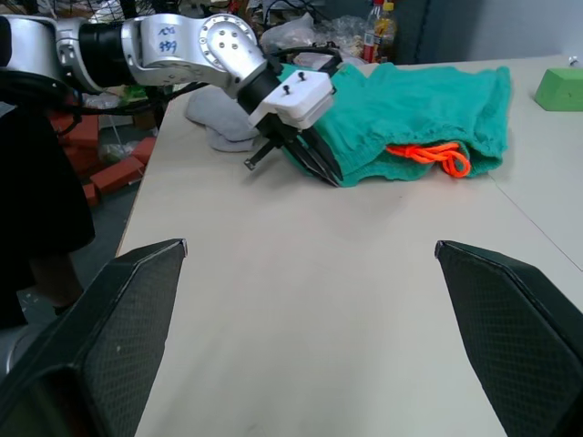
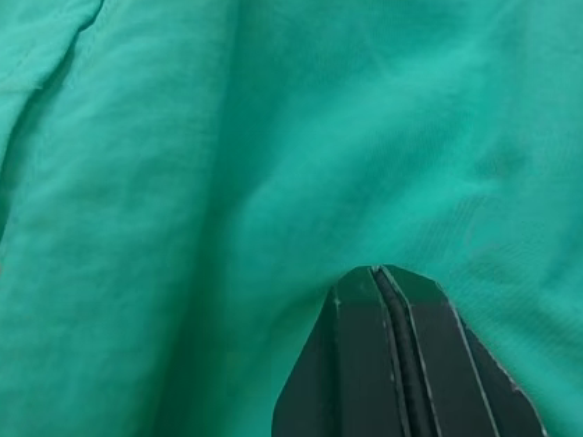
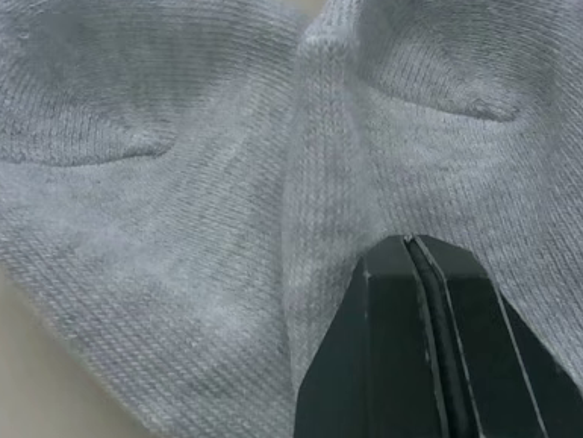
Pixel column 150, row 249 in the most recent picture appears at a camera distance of 10 centimeters.
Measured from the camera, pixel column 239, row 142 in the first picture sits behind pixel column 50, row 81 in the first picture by 13 centimeters.
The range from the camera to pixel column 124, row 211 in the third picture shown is 10 centimeters.
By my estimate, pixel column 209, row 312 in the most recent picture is 9 centimeters from the camera.
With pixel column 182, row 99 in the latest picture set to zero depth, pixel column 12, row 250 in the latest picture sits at -3 centimeters.
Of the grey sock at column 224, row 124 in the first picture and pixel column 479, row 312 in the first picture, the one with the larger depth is the grey sock at column 224, row 124 in the first picture.
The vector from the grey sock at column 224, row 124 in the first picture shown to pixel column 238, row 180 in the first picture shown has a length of 13 centimeters.
